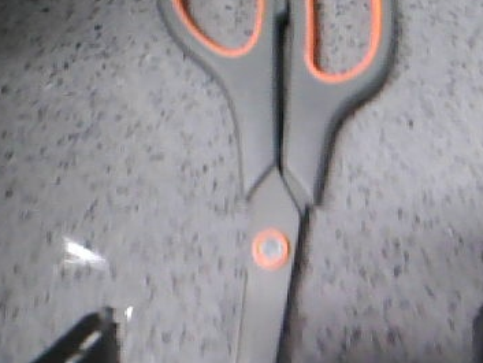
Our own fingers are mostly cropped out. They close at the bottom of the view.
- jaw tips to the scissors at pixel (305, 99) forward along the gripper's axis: 107 millimeters.
